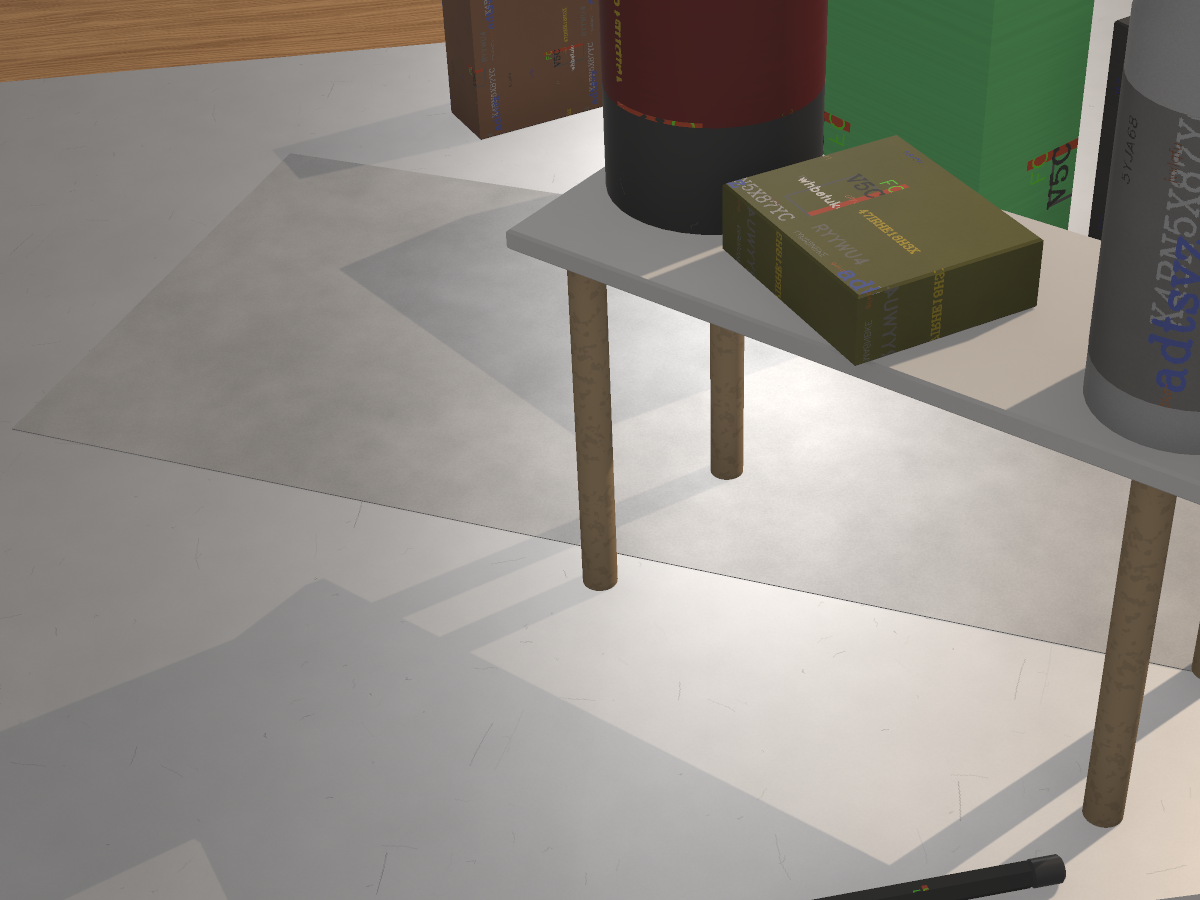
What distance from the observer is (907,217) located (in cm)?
64.3

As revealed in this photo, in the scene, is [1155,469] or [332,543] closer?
[1155,469]

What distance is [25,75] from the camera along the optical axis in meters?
2.563

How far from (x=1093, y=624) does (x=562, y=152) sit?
1.409ft

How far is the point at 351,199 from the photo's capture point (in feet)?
3.363

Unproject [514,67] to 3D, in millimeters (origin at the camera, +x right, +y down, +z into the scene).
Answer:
(-44, -198, 1059)

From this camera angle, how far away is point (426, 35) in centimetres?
261.8

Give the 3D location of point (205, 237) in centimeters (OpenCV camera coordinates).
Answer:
(-19.3, -10.4, 99.9)

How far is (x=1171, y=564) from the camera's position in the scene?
77.4cm

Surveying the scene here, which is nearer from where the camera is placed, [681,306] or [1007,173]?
[681,306]

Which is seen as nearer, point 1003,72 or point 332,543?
point 332,543

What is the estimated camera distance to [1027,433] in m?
0.598

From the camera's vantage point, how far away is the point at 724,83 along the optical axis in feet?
2.149

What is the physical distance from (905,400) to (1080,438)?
0.279 meters

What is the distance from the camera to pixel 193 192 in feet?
3.404

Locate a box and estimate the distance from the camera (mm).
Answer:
(880, 248), 628 mm

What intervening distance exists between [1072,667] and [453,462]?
0.266 metres

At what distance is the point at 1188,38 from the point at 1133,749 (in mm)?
242
